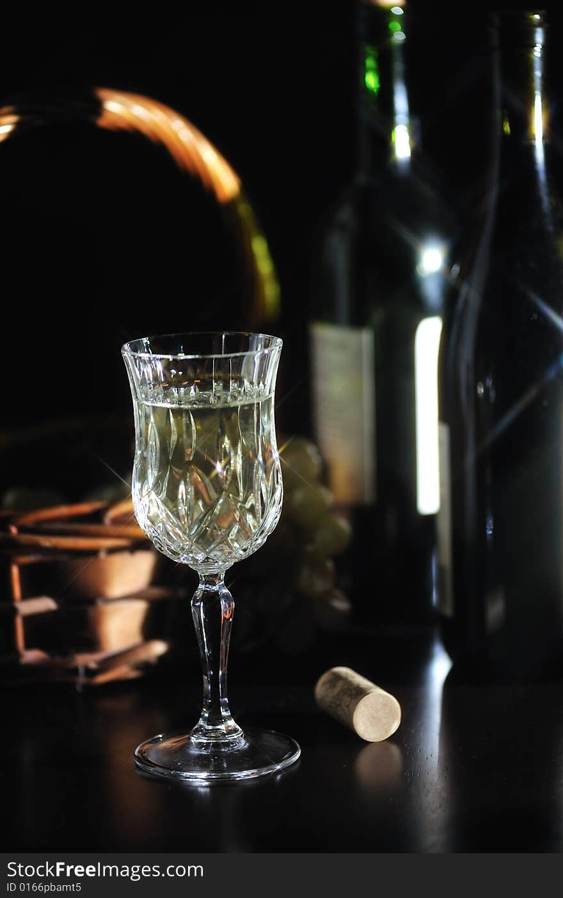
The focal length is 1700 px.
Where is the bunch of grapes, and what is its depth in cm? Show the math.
Position in the image: (296, 560)
Opposite edges: (281, 650), (314, 443)
Size in the image = sqrt((314 - 281)**2 + (650 - 443)**2) = 210 px
Real size ~ 10.7 cm
Depth = focal length * real size / size in the image = 1700 * 10.7 / 210 = 86.6 cm
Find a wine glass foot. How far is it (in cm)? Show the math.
Position in the image: (216, 756)
Opposite edges: (135, 760), (301, 753)
Size in the image = sqrt((301 - 135)**2 + (760 - 753)**2) = 166 px
Real size ~ 7.0 cm
Depth = focal length * real size / size in the image = 1700 * 7.0 / 166 = 71.7 cm
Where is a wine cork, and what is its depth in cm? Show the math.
Position in the image: (358, 703)
Opposite edges: (319, 678), (396, 728)
Size in the image = sqrt((396 - 319)**2 + (728 - 678)**2) = 92 px
Real size ~ 4.0 cm
Depth = focal length * real size / size in the image = 1700 * 4.0 / 92 = 73.9 cm
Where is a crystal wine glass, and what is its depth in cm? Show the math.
Position in the image: (208, 516)
Opposite edges: (201, 336), (219, 778)
Size in the image = sqrt((219 - 201)**2 + (778 - 336)**2) = 442 px
Real size ~ 18.7 cm
Depth = focal length * real size / size in the image = 1700 * 18.7 / 442 = 71.9 cm
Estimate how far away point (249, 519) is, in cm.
71.9
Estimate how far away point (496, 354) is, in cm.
82.4
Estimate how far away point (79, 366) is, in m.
1.132
